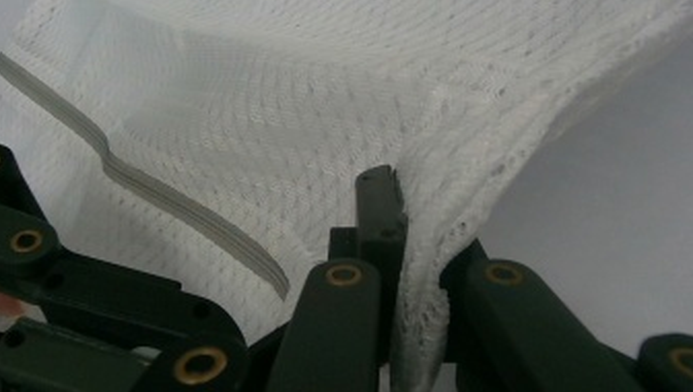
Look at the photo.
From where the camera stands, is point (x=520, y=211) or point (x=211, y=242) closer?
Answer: Point (x=520, y=211)
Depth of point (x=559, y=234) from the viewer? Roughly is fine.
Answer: About 5 in
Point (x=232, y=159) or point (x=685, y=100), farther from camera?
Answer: Point (x=232, y=159)
